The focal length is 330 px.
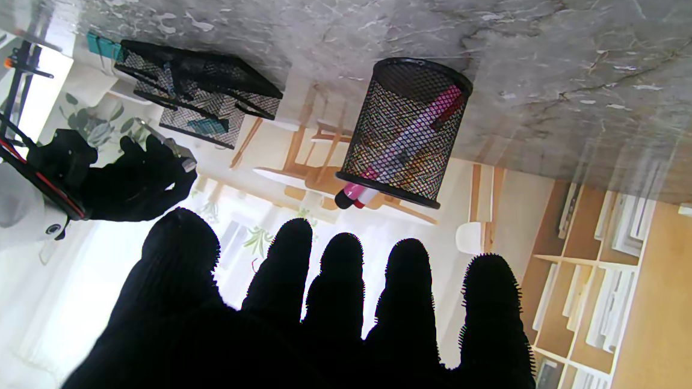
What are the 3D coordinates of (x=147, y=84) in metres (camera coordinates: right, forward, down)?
(-0.264, 0.420, -0.146)

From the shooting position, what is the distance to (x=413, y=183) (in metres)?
0.251

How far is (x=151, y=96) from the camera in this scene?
42.7cm

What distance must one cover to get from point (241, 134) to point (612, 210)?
28.11 inches

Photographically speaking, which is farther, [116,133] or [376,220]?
[116,133]

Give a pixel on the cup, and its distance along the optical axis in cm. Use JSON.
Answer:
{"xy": [403, 132], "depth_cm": 25.6}

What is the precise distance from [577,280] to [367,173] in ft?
1.127

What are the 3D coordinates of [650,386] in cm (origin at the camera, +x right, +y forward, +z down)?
(33.1, 37.0, 21.0)

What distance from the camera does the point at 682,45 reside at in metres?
0.151

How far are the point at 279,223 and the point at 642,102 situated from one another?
545 millimetres

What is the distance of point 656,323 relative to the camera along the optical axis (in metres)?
0.386

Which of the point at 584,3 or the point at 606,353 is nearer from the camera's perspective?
the point at 584,3

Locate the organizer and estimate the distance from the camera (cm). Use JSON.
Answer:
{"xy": [198, 92], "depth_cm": 41.6}

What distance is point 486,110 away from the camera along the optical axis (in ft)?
0.984

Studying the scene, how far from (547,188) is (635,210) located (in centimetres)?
9.7

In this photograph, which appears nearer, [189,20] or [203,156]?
[189,20]

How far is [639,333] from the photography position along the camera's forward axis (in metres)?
0.387

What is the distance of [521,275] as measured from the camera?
0.448 metres

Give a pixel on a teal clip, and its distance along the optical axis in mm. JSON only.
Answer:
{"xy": [101, 45], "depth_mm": 457}

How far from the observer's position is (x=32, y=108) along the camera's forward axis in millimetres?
958
